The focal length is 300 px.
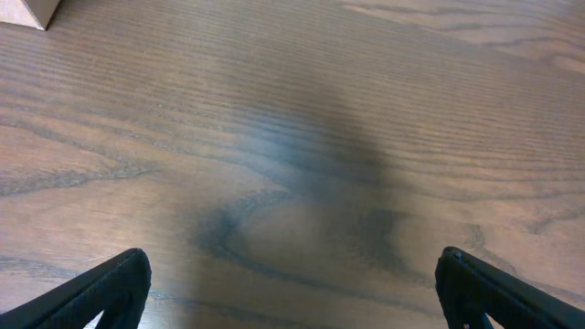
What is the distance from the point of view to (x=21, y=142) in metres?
0.165

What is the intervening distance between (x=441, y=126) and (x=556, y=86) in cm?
14.7

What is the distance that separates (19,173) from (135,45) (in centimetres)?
10.6

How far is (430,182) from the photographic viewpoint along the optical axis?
0.684ft

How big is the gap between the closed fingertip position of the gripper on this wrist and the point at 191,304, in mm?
85

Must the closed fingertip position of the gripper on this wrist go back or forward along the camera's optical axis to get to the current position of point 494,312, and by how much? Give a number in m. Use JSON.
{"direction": "back", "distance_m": 0.028}

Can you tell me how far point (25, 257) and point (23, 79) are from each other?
107mm

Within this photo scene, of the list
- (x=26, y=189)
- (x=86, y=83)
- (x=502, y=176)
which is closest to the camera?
(x=26, y=189)

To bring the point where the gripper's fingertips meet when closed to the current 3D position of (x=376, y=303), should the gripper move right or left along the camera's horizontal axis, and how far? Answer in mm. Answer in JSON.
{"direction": "right", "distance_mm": 50}

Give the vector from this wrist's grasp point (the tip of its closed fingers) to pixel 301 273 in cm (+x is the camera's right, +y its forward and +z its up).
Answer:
(0.7, 7.3, -2.8)

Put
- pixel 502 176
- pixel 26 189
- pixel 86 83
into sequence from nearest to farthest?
pixel 26 189 < pixel 86 83 < pixel 502 176

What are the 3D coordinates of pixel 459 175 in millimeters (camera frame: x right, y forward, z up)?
(124, 216, -9)

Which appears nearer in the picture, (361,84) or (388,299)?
(388,299)

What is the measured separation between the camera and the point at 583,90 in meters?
0.282

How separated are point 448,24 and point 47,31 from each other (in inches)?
12.85

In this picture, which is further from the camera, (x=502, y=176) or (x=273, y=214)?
(x=502, y=176)

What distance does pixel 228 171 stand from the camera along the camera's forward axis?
183mm

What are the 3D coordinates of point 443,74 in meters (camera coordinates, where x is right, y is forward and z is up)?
(0.132, 0.253, 0.076)

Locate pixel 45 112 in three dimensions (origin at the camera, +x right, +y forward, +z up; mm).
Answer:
(-145, 174, 30)

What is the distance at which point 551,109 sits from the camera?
263 mm

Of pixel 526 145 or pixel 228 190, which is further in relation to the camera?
pixel 526 145

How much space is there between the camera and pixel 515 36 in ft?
0.967

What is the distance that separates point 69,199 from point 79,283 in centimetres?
11.2

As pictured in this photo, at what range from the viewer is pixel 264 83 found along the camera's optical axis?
0.213 meters

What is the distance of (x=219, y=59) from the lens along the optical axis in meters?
0.213

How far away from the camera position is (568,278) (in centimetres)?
20.1
